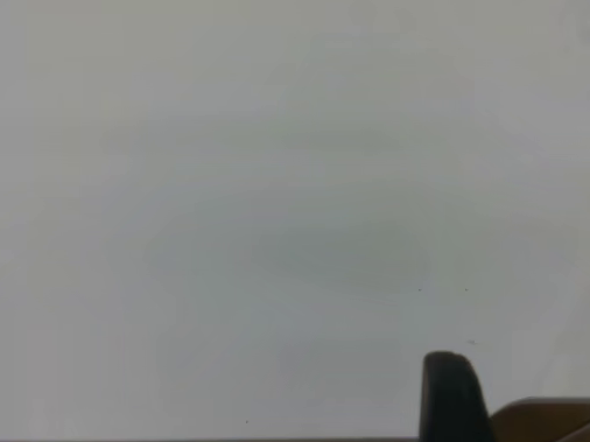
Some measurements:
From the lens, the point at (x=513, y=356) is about 18.3 in away.
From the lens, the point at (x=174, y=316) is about 19.2 in away.
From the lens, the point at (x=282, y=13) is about 23.4 in away.
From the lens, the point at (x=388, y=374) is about 18.2 in away.
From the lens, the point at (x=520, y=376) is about 18.0 in away.
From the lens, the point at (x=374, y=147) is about 21.2 in away.
